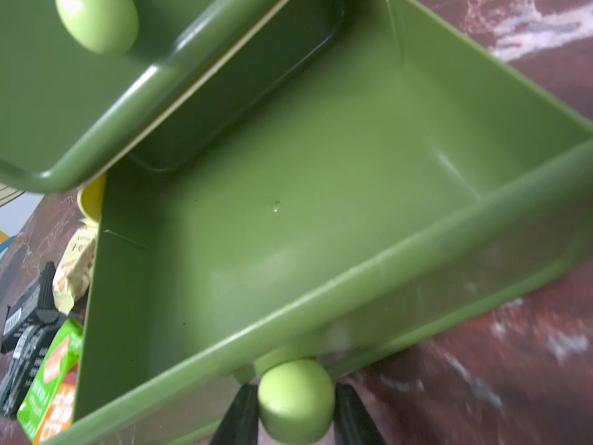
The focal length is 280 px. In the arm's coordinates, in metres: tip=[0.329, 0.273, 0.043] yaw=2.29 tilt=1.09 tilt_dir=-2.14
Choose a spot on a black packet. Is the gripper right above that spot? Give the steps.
Black packet: pixel (33, 309)
Spot straight below the gripper: (295, 398)
Gap right in the image ≈ -0.304 m
Gap up in the image ≈ 0.082 m
Image right, in the arm's axes = (cos(yaw), sin(yaw)) = (cos(2.29), sin(2.29)) = (-0.659, 0.752)
Image up, in the arm's axes = (-sin(yaw), cos(yaw)) = (-0.752, -0.659)
Move = gap right × image right + gap up × image up = -0.304 × (-0.659, 0.752) + 0.082 × (-0.752, -0.659) = (0.139, -0.283) m
Goal = tip + move = (0.329, 0.273) + (0.139, -0.283) = (0.468, -0.010) m
Distance to move = √(0.139² + (-0.283)²) = 0.315 m
Lined up (within 0.02 m)? 0.315 ≥ 0.02, so no
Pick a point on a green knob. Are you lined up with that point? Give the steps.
Green knob: pixel (97, 12)
Spot straight below the gripper: (295, 398)
Gap right in the image ≈ -0.029 m
Gap up in the image ≈ 0.102 m
Image right, in the arm's axes = (cos(yaw), sin(yaw)) = (cos(2.29), sin(2.29)) = (-0.659, 0.752)
Image up, in the arm's axes = (-sin(yaw), cos(yaw)) = (-0.752, -0.659)
Move = gap right × image right + gap up × image up = -0.029 × (-0.659, 0.752) + 0.102 × (-0.752, -0.659) = (-0.058, -0.089) m
Goal = tip + move = (0.329, 0.273) + (-0.058, -0.089) = (0.271, 0.184) m
Distance to move = √((-0.058)² + (-0.089)²) = 0.106 m
Lined up (within 0.02 m)? 0.106 ≥ 0.02, so no
